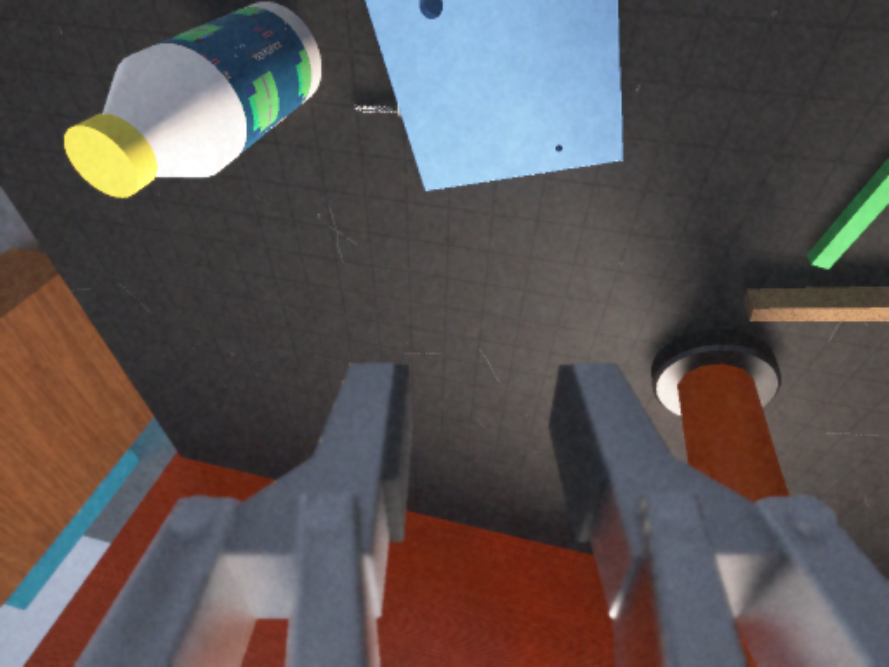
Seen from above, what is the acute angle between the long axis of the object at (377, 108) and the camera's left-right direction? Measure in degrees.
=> 2°
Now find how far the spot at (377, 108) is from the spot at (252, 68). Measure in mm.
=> 84 mm
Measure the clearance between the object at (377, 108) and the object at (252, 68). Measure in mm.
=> 27 mm
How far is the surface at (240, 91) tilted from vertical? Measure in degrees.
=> 0°
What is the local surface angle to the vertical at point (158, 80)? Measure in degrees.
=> 27°
